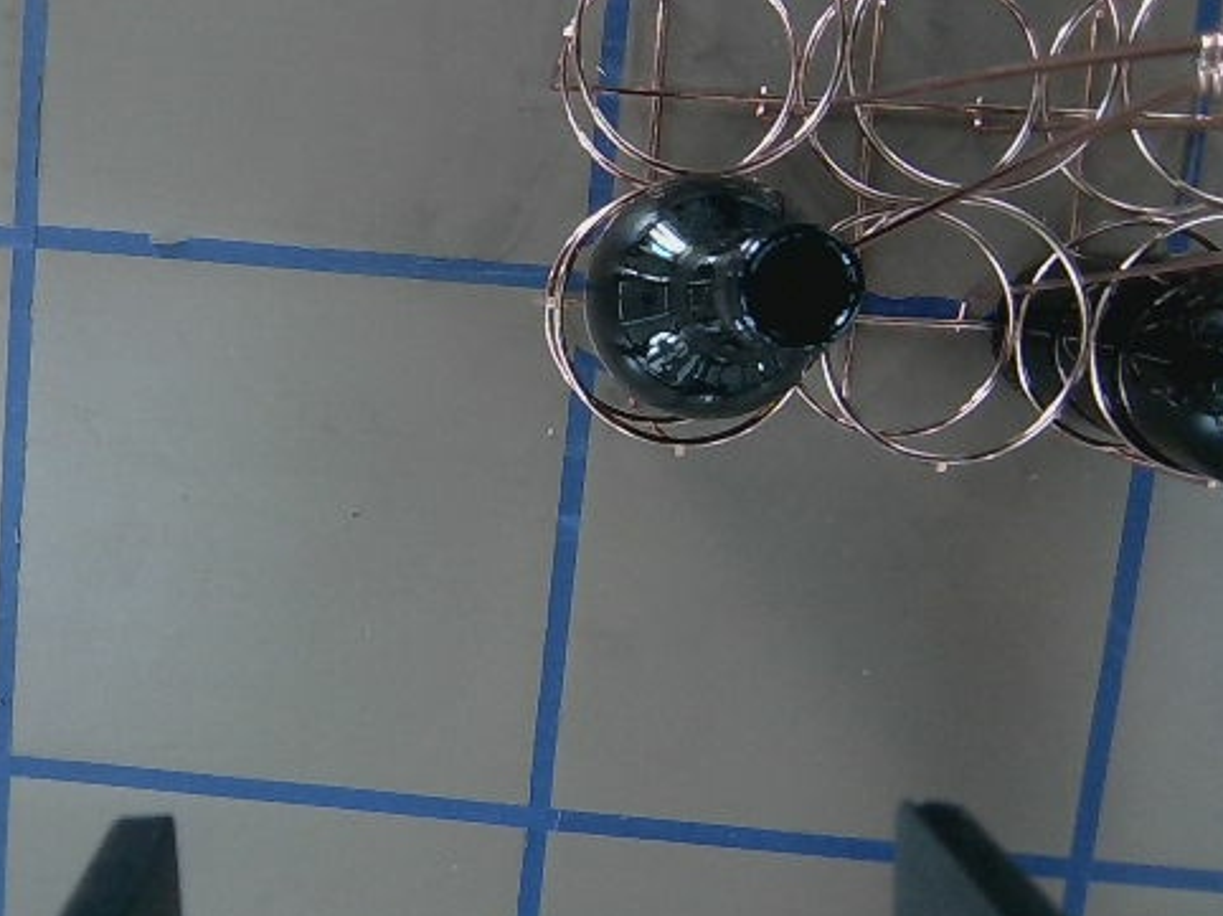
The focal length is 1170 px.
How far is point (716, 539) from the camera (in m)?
0.50
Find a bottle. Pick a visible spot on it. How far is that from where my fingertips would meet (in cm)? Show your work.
Where the fingertips would meet: pixel (530, 834), depth ≈ 16.0 cm
Bottle: pixel (716, 298), depth ≈ 26.4 cm
Forward = object depth - fingertip depth = 26.4 - 16.0 = 10.4 cm
Right of the fingertips ≈ 4.9 cm
Down from the fingertips ≈ -8.1 cm
Distance = √(forward² + right² + down²) = √(10.4² + 4.9² + (-8.1)²) = 14.1 cm
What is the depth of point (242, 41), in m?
0.49
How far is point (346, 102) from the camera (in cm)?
48.9
